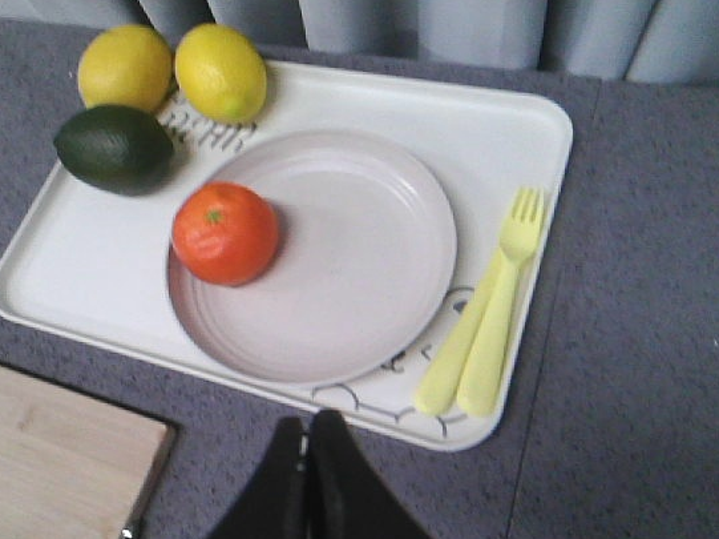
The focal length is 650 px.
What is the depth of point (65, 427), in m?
0.427
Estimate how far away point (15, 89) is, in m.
0.595
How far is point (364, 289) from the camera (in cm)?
44.4
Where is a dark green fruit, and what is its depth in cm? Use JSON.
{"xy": [116, 148], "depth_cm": 46.4}
